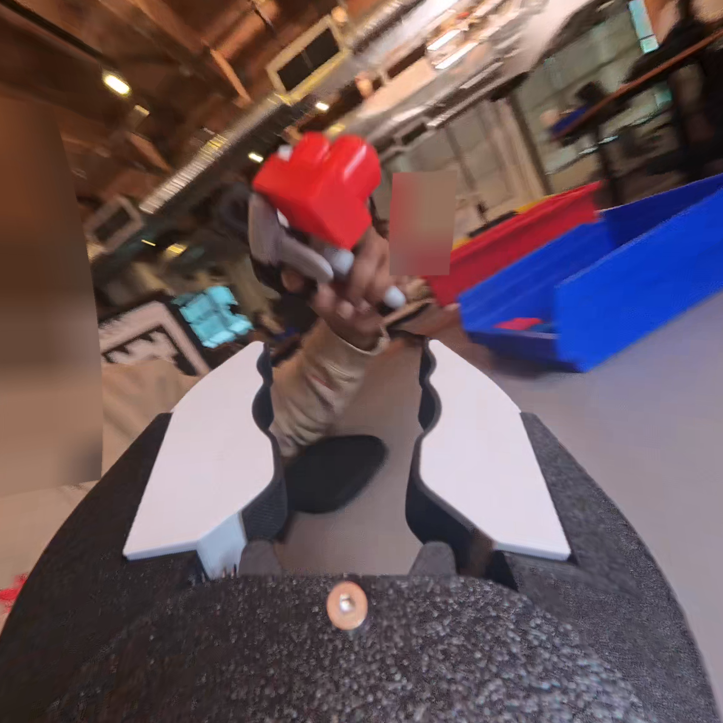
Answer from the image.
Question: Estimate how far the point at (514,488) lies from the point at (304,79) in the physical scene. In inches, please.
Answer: My estimate is 155.3 inches.

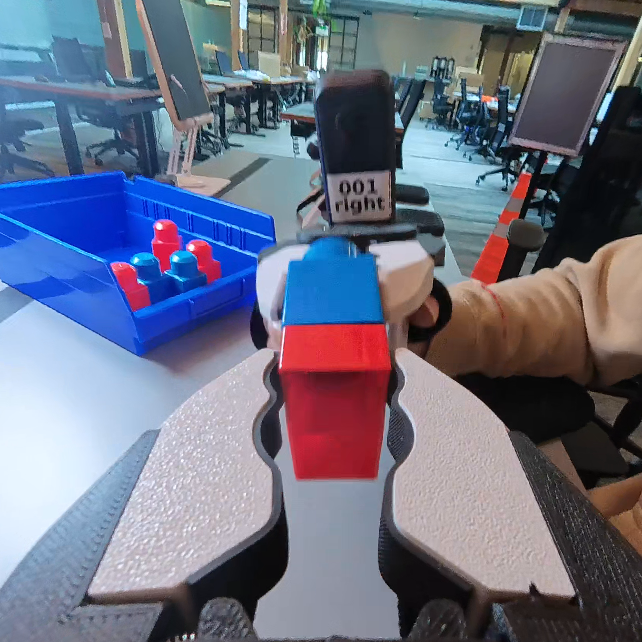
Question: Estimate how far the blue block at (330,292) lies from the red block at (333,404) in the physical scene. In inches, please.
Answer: My estimate is 1.5 inches.

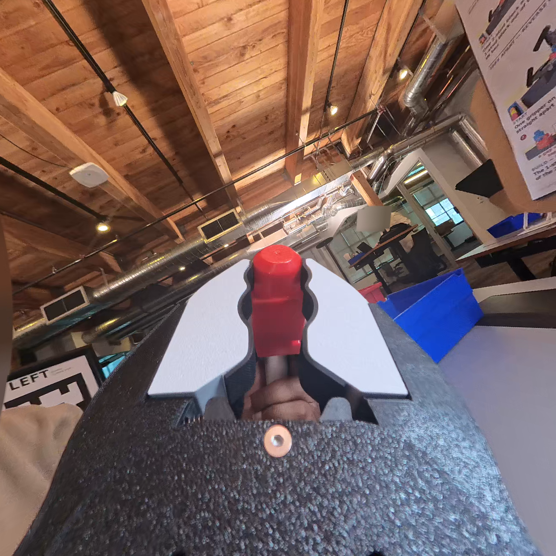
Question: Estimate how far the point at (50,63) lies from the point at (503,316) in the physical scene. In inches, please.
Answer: My estimate is 119.1 inches.

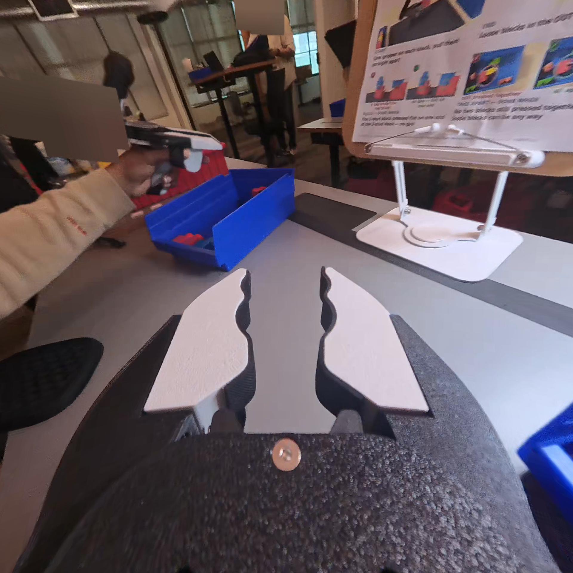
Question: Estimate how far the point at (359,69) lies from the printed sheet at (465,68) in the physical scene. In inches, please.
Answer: My estimate is 6.1 inches.

